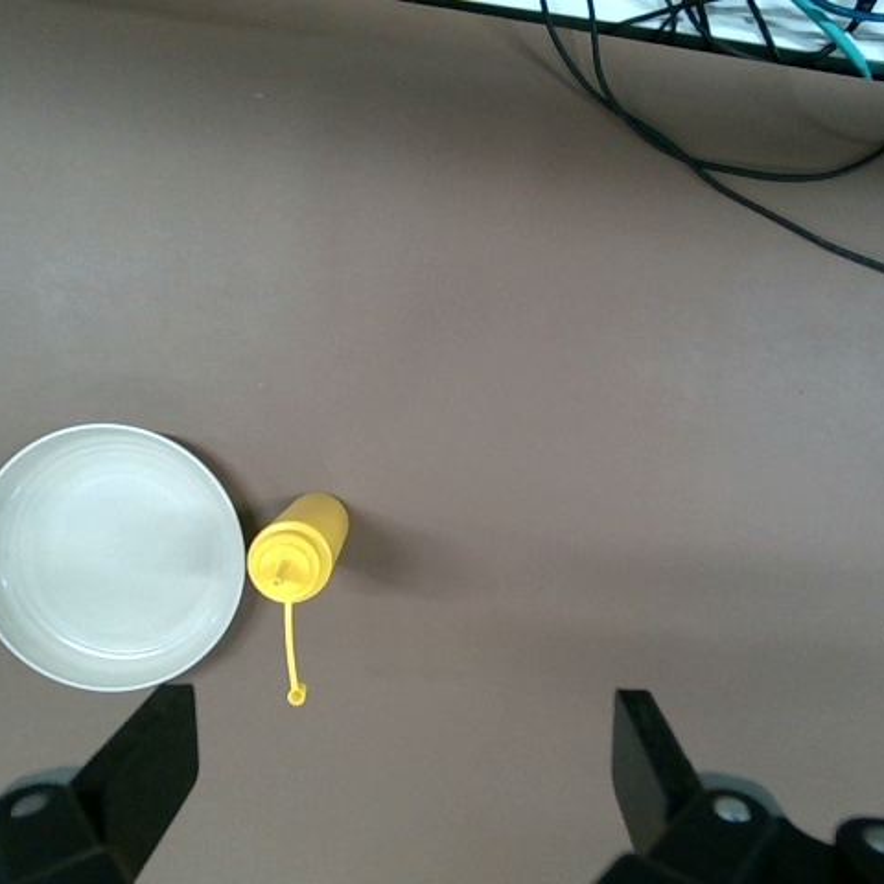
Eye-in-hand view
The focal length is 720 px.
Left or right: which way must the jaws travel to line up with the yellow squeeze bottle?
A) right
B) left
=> B
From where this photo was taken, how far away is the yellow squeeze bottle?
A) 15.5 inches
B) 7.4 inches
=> A
